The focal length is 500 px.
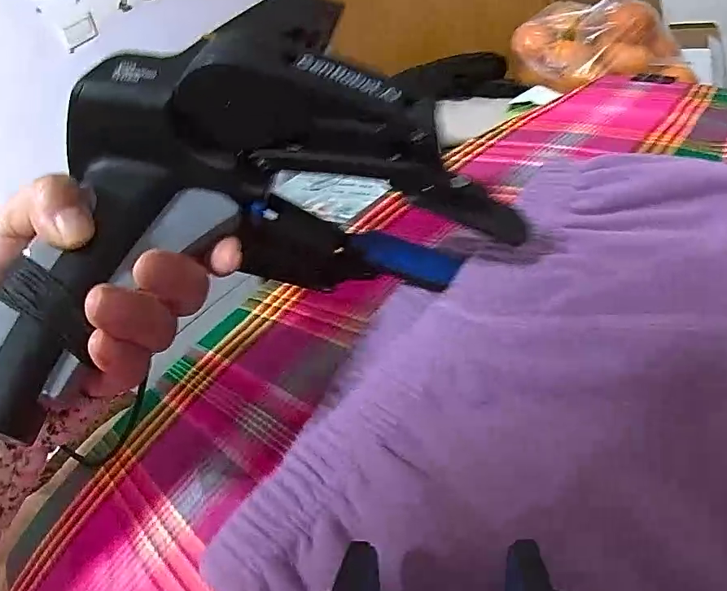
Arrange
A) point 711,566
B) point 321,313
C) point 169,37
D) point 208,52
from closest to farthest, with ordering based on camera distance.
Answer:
point 711,566, point 208,52, point 321,313, point 169,37

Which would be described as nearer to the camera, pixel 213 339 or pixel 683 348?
pixel 683 348

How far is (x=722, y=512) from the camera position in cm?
10.3

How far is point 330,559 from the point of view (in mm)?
142

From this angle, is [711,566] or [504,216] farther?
[504,216]

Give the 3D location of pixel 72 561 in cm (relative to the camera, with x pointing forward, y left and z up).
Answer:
(20.2, 16.0, -12.3)

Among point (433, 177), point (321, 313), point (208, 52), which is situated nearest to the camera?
point (208, 52)

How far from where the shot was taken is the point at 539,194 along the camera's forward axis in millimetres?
270

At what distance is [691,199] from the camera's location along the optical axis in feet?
0.72

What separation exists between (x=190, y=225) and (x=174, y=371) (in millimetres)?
163

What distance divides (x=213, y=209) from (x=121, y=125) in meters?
0.05

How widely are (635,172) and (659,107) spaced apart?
8.96 inches

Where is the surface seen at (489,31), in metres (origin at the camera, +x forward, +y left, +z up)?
(0.999, -0.248, 0.618)

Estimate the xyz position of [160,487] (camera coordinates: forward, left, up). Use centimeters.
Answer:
(21.7, 10.2, -8.6)

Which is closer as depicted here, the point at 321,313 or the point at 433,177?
the point at 433,177

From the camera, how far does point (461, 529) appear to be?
0.431ft

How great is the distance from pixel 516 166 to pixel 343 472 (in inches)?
10.62

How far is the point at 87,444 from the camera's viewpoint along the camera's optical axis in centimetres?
27.8

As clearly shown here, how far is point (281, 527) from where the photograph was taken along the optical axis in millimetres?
159

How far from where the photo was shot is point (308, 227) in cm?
23.1

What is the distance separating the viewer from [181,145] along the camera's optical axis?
6.28 inches

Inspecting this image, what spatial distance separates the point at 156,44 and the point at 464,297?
4.525 feet

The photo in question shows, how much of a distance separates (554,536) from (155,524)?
0.17 metres
